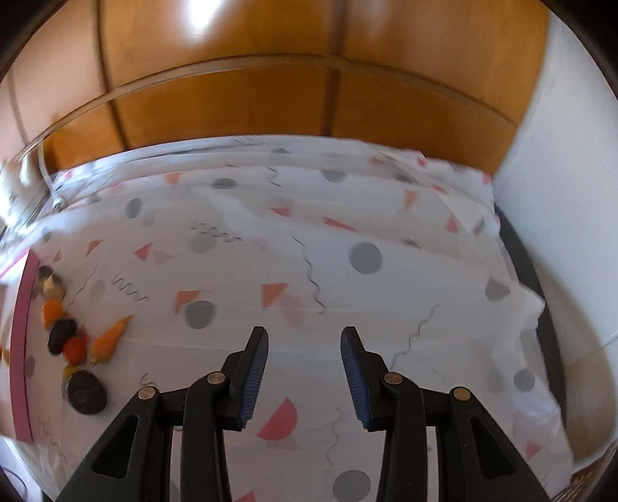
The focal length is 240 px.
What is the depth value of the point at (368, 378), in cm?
7.7 cm
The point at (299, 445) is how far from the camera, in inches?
5.7 in
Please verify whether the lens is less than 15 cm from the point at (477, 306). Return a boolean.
false
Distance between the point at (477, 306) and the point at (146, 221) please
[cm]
39.8 cm
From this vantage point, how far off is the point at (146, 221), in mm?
263 mm
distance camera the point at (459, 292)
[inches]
7.4 in
